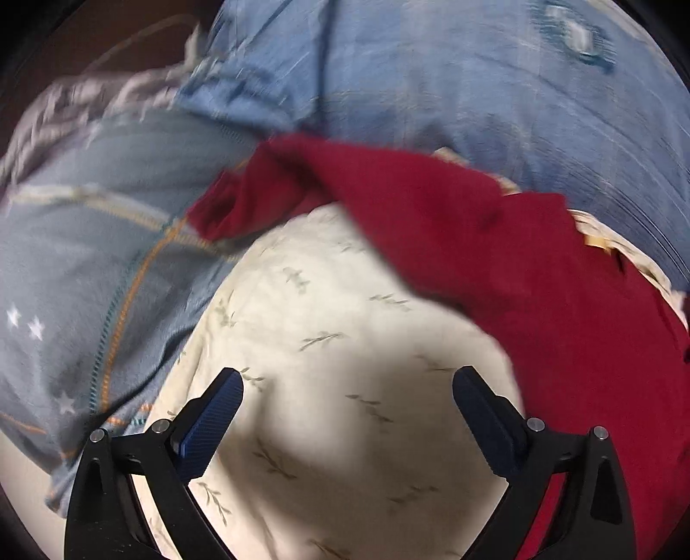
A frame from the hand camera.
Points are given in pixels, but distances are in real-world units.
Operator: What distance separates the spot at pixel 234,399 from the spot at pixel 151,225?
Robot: around 172 mm
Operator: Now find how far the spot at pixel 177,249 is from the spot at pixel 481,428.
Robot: around 240 mm
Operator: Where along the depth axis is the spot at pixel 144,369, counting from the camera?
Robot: around 150 mm
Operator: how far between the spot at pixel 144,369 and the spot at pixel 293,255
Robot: around 159 mm
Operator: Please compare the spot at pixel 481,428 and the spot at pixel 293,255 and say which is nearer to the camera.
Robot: the spot at pixel 481,428
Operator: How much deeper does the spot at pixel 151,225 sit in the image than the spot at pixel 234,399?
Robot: around 76 mm
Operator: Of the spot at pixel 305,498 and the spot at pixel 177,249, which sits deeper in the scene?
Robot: the spot at pixel 177,249
